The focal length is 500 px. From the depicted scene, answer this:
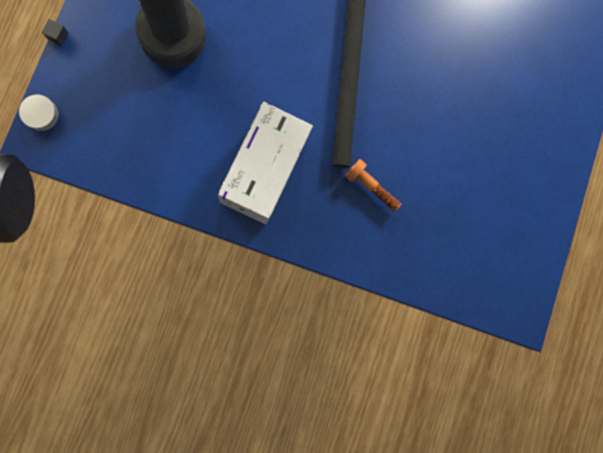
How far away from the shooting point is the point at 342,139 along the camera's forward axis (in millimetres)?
658

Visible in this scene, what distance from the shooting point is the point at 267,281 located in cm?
157.8

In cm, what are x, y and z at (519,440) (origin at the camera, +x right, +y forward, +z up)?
(70.8, 163.2, -69.3)

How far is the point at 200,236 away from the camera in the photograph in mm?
1565

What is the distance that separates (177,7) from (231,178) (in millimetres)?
203

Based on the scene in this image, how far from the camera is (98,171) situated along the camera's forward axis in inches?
25.21

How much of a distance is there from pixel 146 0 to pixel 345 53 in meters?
0.268

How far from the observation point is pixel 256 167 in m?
0.594

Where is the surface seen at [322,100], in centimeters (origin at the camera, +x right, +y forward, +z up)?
(2.9, 68.6, 17.4)

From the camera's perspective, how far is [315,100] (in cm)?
68.4

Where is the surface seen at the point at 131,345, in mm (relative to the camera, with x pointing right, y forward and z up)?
(-522, 1511, -365)

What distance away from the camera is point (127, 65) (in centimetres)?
65.7

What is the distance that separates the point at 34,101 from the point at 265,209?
330 mm

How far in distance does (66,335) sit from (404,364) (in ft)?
3.473

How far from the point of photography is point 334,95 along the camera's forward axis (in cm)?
68.8

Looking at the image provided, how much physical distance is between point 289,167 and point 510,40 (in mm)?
396

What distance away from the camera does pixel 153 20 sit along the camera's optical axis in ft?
1.885
